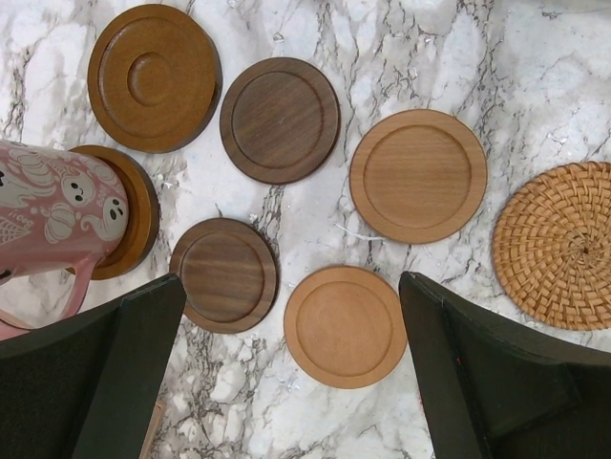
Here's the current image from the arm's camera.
Compare the pink ghost-print cup seen at (57,205) with the surface at (313,63): which one is closer to the camera? -> The pink ghost-print cup seen at (57,205)
Compare the surface at (539,350) with the surface at (503,141): which one is closer to the camera? -> The surface at (539,350)
Compare the surface at (403,250) with the surface at (454,389): which one is closer to the camera? -> The surface at (454,389)
Tell me if the surface at (84,294) is beyond 0.12m from the camera. -> Yes
How far away does the surface at (464,128) sit from the point where this was shot? No need to be exact. -> 0.24m
Can you estimate how far the pink ghost-print cup seen at (57,205) is from the surface at (403,250)? No need to be exact. -> 0.22m
